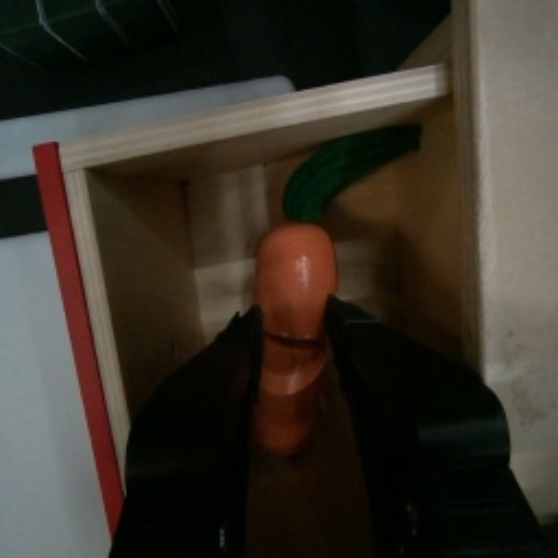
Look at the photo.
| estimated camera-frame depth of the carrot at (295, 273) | 12.9 cm. |
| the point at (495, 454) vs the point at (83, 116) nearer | The point at (495, 454). |
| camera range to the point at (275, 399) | 13.4 cm. |
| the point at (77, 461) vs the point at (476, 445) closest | The point at (476, 445). |
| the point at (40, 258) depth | 17.4 cm. |
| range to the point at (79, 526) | 18.7 cm. |
